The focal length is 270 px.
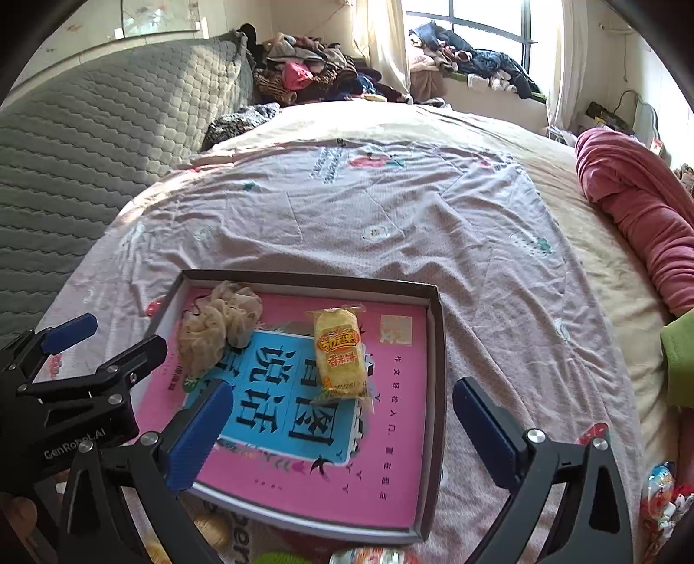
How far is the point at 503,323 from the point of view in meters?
0.252

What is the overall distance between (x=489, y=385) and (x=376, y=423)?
0.363 feet

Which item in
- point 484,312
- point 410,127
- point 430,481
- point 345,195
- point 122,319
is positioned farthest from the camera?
point 410,127

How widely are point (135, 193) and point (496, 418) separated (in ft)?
3.095

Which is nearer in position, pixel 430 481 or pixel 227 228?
pixel 430 481

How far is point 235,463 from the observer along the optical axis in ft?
0.610

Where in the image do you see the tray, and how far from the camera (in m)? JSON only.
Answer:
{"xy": [435, 347], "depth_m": 0.227}

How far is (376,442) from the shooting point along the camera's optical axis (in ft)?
0.638

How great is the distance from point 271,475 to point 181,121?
43.91 inches

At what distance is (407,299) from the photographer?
10.52 inches

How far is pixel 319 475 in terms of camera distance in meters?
0.181

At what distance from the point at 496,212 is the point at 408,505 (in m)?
0.418

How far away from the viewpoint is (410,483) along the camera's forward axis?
16.9cm

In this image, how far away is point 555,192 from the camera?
0.455 metres

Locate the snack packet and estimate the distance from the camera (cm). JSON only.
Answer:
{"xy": [338, 356], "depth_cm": 21.7}

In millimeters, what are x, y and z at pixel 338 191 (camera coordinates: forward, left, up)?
(413, 9, 185)

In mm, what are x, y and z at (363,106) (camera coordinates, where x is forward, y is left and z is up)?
(986, -87, 914)

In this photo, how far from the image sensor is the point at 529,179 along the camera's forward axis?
1.525 feet

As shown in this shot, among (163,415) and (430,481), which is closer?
(430,481)

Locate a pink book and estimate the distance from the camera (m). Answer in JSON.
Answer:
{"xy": [390, 456], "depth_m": 0.186}
